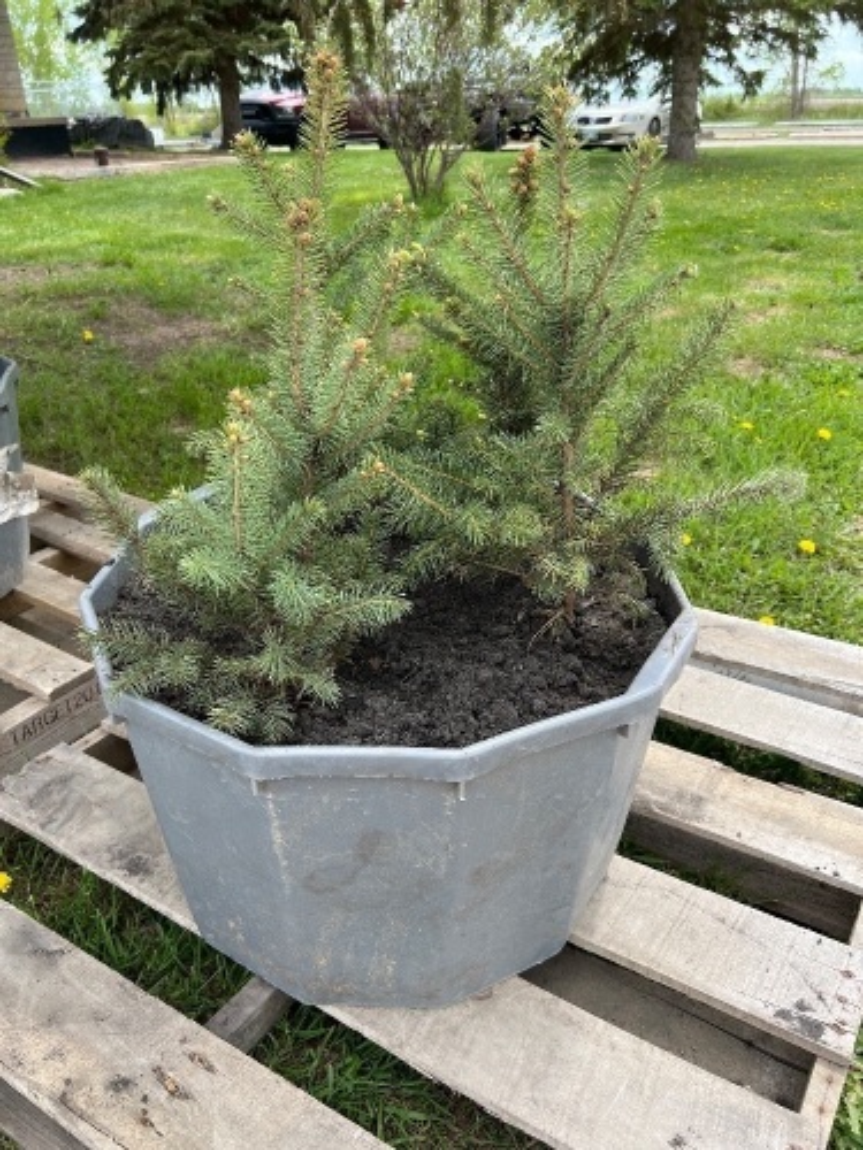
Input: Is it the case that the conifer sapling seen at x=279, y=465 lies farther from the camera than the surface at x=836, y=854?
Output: no
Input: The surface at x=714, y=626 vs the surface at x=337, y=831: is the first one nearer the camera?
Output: no
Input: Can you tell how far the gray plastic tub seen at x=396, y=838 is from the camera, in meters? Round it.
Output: about 1.3 metres
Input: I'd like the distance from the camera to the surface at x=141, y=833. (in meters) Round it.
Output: about 1.6 metres
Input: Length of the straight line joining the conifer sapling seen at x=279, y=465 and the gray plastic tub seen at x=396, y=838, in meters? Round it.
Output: about 0.3 metres
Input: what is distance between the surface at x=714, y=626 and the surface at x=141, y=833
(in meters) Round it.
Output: about 0.8 metres
